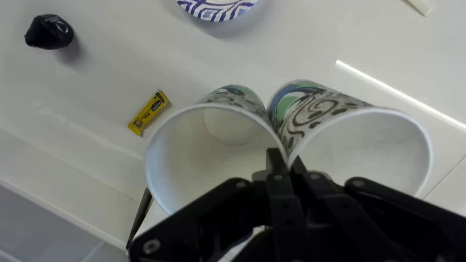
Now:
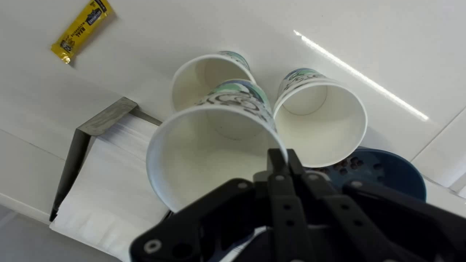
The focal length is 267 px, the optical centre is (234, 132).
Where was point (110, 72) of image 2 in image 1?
hidden
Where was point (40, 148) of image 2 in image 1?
[117, 191]
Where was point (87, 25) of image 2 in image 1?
[151, 111]
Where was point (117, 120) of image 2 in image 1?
hidden
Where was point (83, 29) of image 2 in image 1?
[148, 113]
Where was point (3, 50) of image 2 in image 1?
[97, 126]
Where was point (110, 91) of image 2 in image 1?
hidden
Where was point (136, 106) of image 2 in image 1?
hidden
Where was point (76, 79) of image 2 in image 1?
[143, 145]
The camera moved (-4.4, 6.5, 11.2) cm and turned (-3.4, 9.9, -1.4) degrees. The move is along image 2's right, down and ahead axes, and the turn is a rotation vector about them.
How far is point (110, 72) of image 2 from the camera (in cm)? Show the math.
Match in image 1: hidden, so can't triangulate
Estimated depth ≈ 37.4 cm
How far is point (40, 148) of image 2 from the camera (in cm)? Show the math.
Match in image 1: (117, 191)
Lens distortion: small
With the camera's turn undone = (117, 191) rotated by (3.4, -9.9, 1.4) degrees = (57, 176)
Shift in y = 176 - 148 = 28 px
Pixels from centre = 176 - 132 = 44 px
Depth = (focal length * move down - pixels from centre * move ahead) / shift = (267 * 6.5 - 44 * 11.2) / 28 = (1735.5 - 492.8) / 28 = 1242.7 / 28 = 44.4 cm
